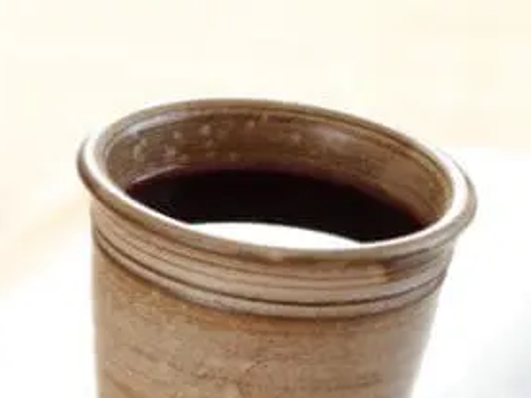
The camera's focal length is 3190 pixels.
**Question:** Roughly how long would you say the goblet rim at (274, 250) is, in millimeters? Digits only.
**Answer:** 78

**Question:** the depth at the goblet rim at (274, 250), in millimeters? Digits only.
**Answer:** 604

